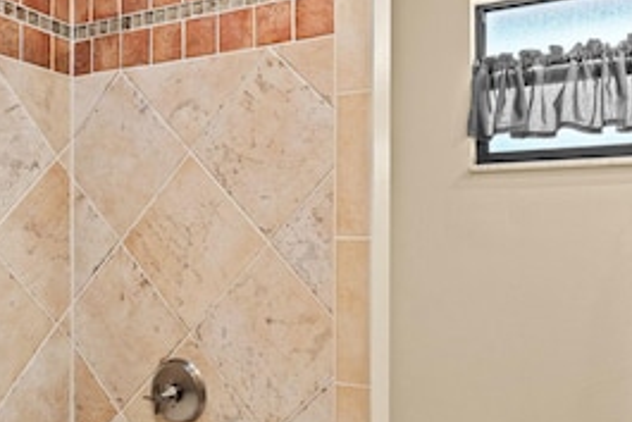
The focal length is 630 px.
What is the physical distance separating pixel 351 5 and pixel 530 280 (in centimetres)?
149

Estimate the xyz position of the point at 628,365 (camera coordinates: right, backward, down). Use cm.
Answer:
(112, -234, 57)

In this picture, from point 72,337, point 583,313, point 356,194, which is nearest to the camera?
point 356,194

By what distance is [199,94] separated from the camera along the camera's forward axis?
1588 millimetres

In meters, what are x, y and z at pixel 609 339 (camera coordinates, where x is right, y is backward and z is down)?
(1.07, -2.37, 0.48)

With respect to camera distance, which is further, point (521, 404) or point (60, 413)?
point (521, 404)

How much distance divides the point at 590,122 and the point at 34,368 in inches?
81.7

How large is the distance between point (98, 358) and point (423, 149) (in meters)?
1.60

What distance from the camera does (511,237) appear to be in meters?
2.53

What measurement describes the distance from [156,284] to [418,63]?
1602 millimetres

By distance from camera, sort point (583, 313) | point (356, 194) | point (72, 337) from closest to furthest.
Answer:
point (356, 194)
point (72, 337)
point (583, 313)

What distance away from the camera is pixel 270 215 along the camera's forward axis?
150 centimetres

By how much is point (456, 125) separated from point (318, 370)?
1508mm

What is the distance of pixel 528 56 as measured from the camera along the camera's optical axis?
2.54 m

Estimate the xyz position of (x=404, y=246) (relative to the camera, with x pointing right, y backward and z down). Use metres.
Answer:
(0.37, -2.72, 0.16)

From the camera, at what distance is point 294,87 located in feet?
4.90

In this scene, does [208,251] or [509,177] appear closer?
[208,251]

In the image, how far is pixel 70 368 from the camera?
67.3 inches

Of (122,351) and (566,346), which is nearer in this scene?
(122,351)

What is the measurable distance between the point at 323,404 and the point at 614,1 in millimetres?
1939

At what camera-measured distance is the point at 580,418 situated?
239 centimetres

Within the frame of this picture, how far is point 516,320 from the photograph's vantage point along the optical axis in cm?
251

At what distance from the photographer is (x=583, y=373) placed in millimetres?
2401
